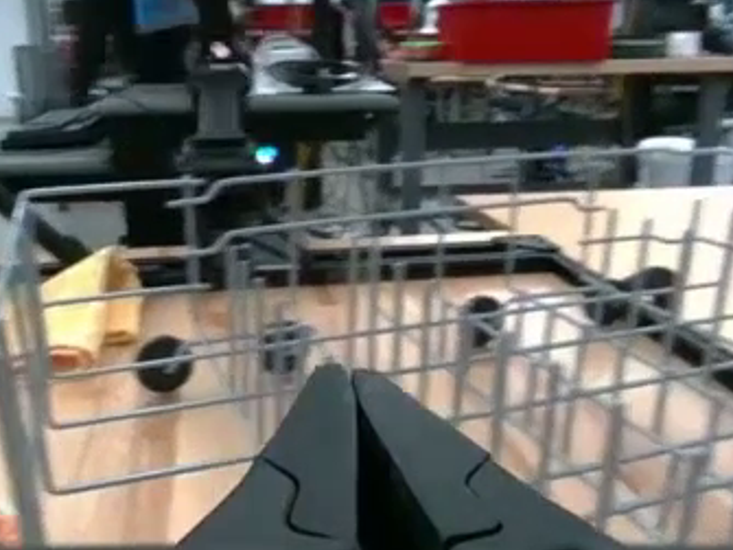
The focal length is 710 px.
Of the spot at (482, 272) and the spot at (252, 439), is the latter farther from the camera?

Nope.

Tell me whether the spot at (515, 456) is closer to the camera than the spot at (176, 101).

Yep.

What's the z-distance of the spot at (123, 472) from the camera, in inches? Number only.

15.3

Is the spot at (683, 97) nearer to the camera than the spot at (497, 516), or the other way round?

spot at (497, 516)

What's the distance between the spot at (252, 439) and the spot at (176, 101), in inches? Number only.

30.4

